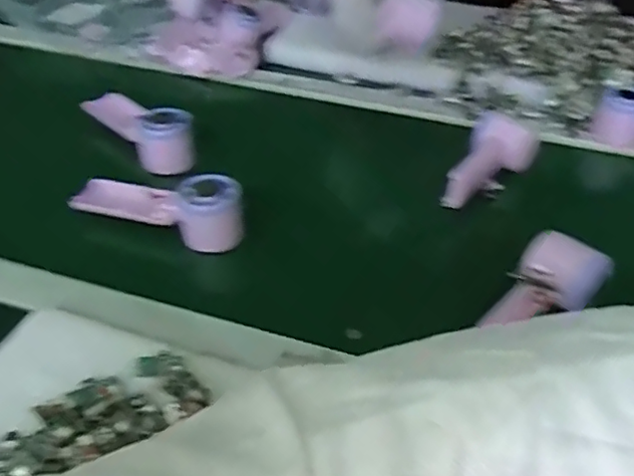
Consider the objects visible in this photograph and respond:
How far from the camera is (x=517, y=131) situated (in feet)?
2.188

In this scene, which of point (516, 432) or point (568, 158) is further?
point (568, 158)

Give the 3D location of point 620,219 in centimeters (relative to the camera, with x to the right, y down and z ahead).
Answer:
(39.3, -2.4, 77.5)

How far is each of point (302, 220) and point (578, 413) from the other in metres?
0.511

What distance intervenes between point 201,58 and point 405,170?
321mm

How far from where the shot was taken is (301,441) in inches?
7.57

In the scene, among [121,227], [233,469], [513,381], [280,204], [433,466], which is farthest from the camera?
[280,204]

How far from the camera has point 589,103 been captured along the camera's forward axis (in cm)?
72.8

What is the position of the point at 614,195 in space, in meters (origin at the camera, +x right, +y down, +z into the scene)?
(0.381, -0.055, 0.766)

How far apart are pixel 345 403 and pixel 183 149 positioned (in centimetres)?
49.8

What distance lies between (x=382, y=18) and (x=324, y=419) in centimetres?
54.0

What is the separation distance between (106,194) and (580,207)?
1.909ft

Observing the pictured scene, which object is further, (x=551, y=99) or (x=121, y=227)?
(x=551, y=99)

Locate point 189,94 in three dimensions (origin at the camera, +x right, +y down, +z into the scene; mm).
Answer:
(-176, -196, 822)

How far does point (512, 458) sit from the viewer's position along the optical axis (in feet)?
0.716

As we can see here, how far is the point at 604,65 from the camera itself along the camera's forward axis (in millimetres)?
761

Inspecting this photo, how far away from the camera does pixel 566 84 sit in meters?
0.739

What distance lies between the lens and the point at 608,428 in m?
0.234

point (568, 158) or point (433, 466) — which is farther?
point (568, 158)

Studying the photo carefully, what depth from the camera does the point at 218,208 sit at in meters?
0.537

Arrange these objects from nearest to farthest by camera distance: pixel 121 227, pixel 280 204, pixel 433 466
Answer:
pixel 433 466, pixel 121 227, pixel 280 204

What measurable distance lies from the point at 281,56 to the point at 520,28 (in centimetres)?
32.3

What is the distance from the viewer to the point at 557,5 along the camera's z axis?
2.532ft
